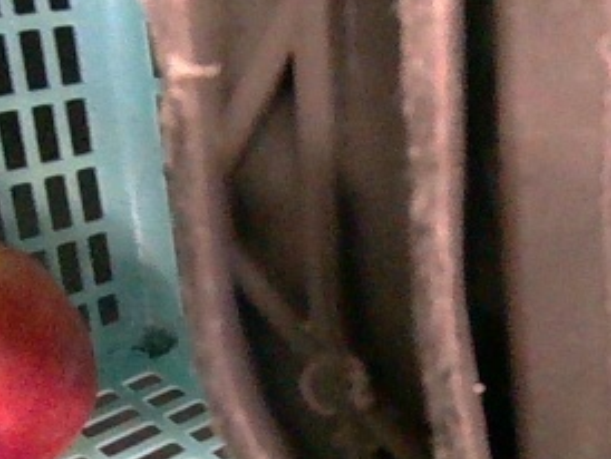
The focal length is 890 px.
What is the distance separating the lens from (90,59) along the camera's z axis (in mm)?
333

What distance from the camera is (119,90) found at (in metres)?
0.342

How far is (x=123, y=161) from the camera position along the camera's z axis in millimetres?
352

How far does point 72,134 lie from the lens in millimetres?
335

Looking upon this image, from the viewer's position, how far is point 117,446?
322 millimetres

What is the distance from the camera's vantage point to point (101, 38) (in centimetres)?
33.4

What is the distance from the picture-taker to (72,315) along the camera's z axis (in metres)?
0.295

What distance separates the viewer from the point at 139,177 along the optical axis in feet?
1.167

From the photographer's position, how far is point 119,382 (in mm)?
357
